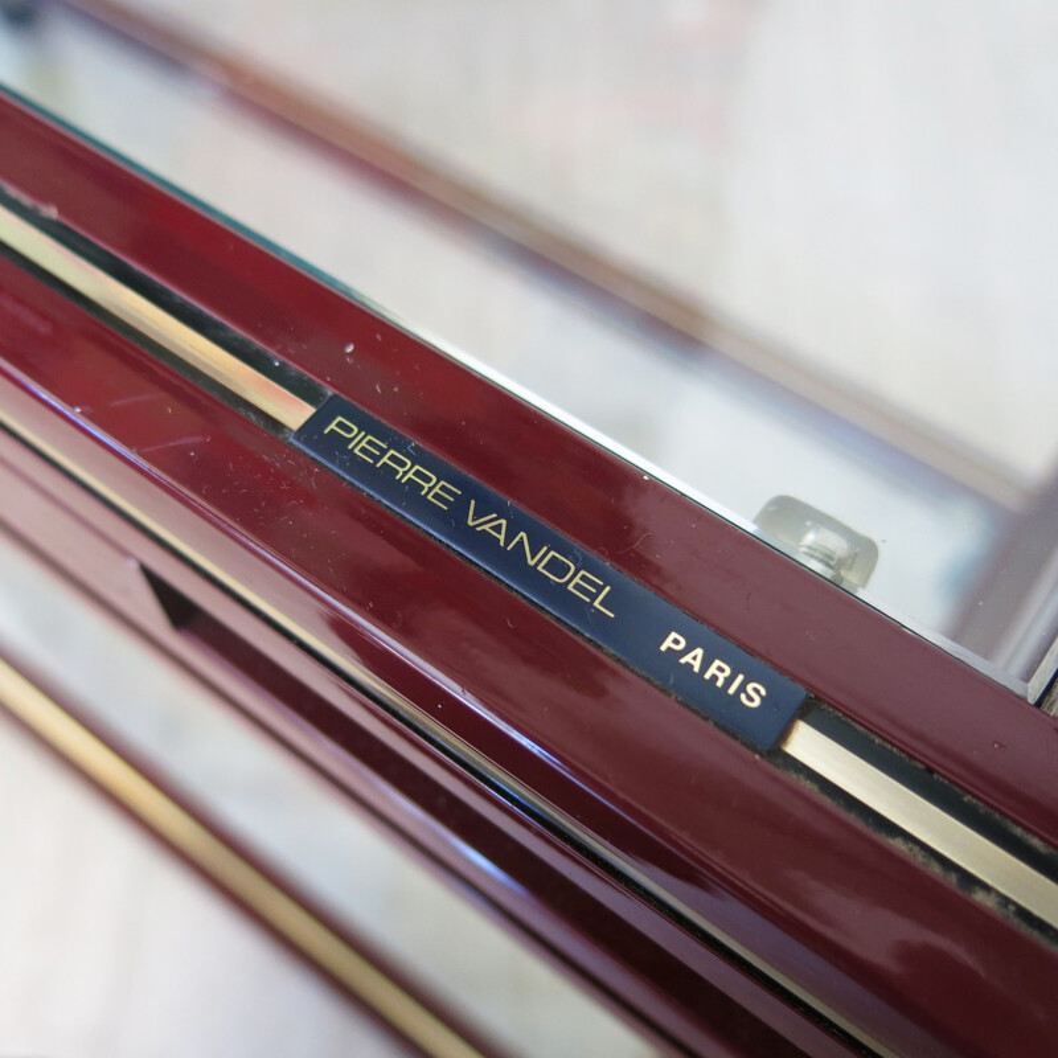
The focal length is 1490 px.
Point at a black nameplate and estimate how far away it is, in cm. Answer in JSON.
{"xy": [554, 575], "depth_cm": 14.0}
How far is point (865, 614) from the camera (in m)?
0.14
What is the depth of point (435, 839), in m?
0.17
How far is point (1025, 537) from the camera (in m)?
0.16
